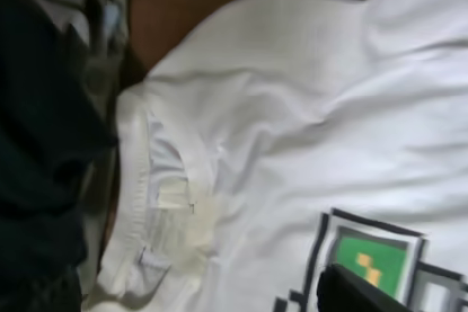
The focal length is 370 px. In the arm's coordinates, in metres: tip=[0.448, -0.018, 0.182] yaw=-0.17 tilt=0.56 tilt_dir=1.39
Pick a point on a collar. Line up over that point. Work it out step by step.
Collar: pixel (158, 194)
Going straight down, the gripper lands at: (196, 223)
Offset right in the picture: about -0.030 m
Offset up in the picture: about 0.022 m
Picture right, in the arm's axes = (cos(yaw), sin(yaw)) = (cos(-0.17), sin(-0.17)) = (0.986, -0.169)
Picture up, in the arm's axes = (-sin(yaw), cos(yaw)) = (0.169, 0.986)
Move = offset right * picture right + offset up * picture up = -0.030 * (0.986, -0.169) + 0.022 * (0.169, 0.986) = (-0.026, 0.027) m
Target = tip + move = (0.448, -0.018) + (-0.026, 0.027) = (0.422, 0.009) m
Length of the move = sqrt((-0.026)^2 + 0.027^2) = 0.037 m
Already lined up (within 0.02 m)? 0.037 >= 0.02, so no
